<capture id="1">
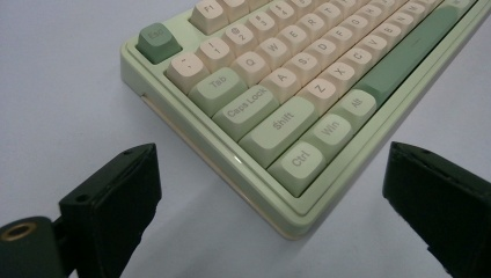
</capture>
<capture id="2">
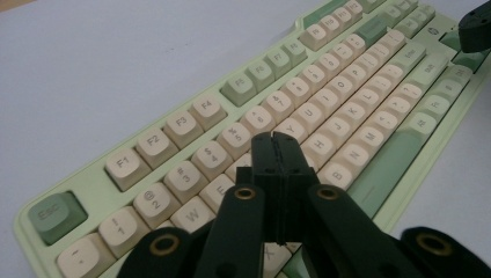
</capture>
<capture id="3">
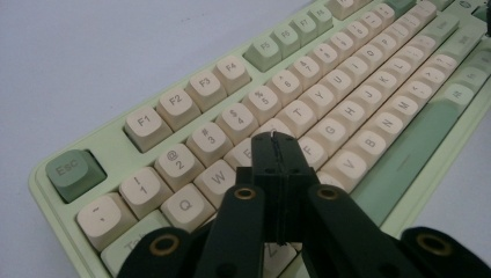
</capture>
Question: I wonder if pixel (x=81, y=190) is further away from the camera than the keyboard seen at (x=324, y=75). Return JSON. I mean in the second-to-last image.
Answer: {"answer": false}

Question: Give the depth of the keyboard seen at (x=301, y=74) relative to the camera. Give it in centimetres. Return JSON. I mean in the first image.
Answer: {"answer_cm": 13.7}

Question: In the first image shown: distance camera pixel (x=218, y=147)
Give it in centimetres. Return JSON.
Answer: {"answer_cm": 11.8}

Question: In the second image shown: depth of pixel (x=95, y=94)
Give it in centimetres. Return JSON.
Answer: {"answer_cm": 20.8}

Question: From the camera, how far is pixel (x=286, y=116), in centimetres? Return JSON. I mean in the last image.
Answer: {"answer_cm": 13.6}

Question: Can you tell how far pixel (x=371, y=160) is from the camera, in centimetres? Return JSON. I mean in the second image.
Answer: {"answer_cm": 15.5}

